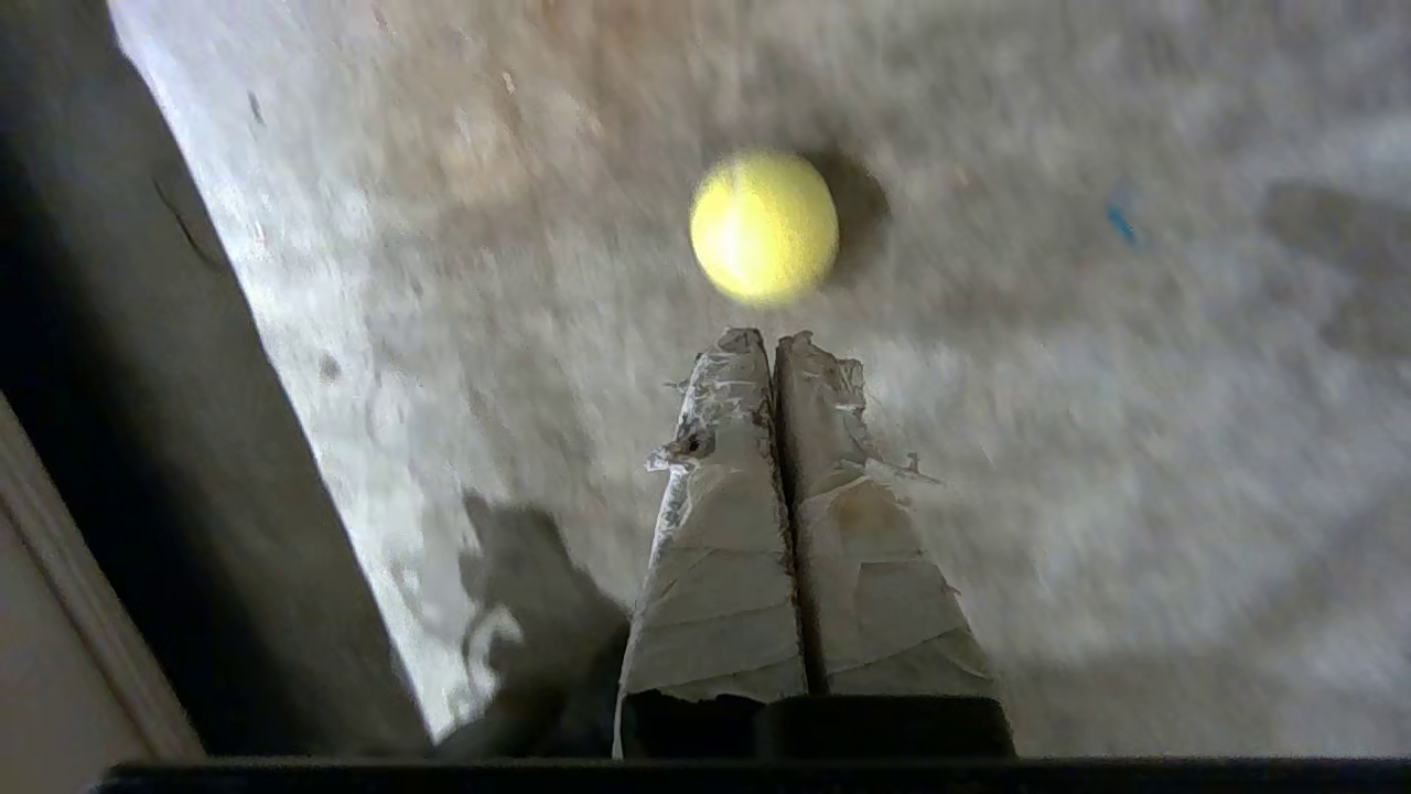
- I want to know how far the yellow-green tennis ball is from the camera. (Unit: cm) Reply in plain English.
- The yellow-green tennis ball sits about 29.8 cm away.
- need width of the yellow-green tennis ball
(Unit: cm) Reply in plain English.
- Something like 6.5 cm.
